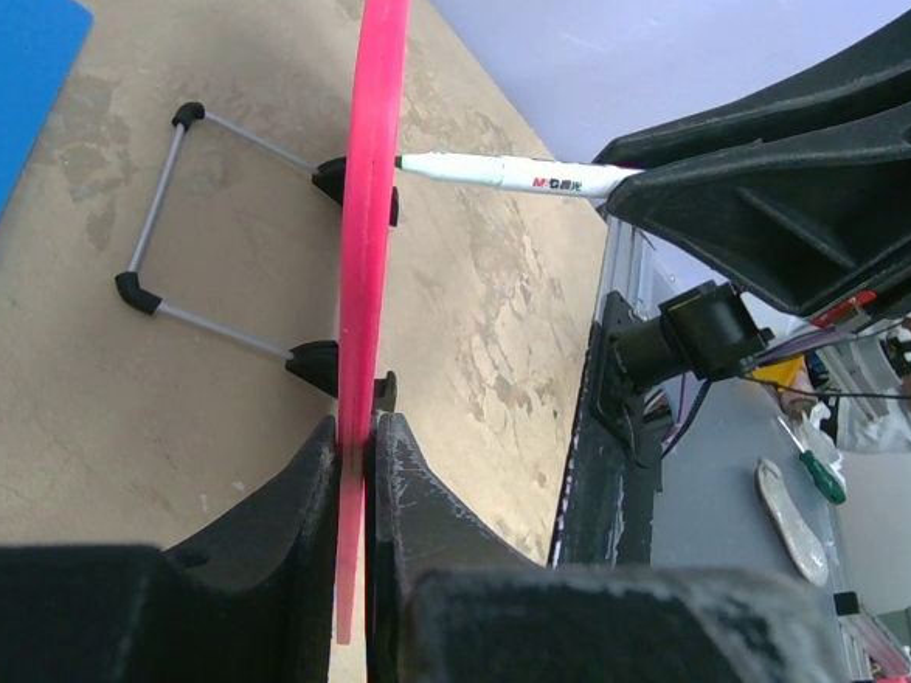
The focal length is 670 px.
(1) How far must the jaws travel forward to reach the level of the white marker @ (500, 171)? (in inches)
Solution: In the gripper's forward direction, the gap from the tips to the white marker @ (500, 171) measures 3.3 in.
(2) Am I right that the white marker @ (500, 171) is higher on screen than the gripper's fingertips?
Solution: Yes.
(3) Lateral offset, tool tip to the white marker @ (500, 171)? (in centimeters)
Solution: Taken left-right from the claw, the white marker @ (500, 171) is located 3.7 cm to the right.
